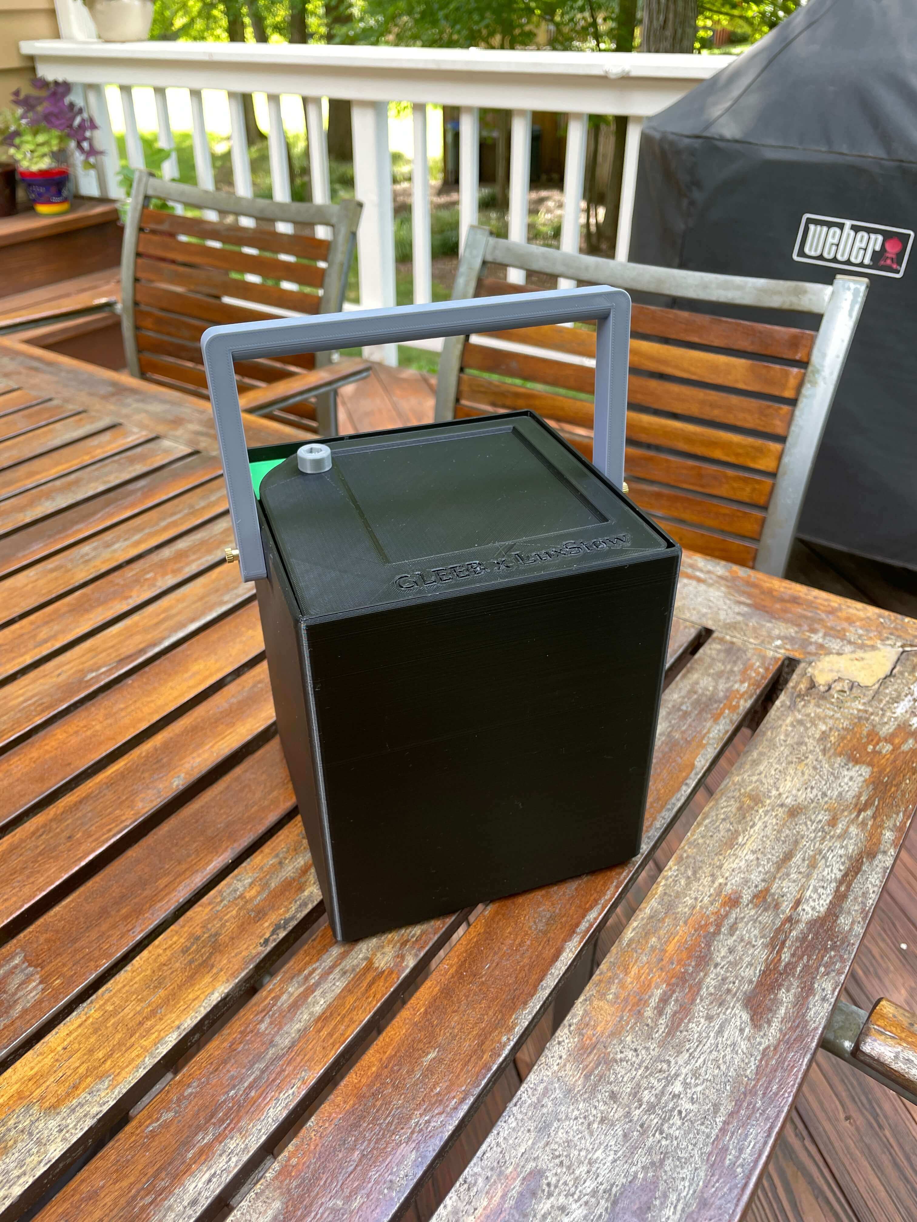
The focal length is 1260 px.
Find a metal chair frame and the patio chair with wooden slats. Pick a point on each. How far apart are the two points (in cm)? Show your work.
Metal chair frame: at (700, 288), depth: about 153.1 cm
Patio chair with wooden slats: at (679, 391), depth: about 159.4 cm
Gap across the image: about 11.5 cm
Depth gap = 159.4 - 153.1 = 6.3 cm
Straight-line distance = sqrt(gap across the image^2 + depth gap^2) = sqrt(11.5^2 + 6.3^2) = 13.1 cm
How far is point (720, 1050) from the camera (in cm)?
87.6
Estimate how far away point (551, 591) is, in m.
0.830
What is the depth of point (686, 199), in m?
2.107
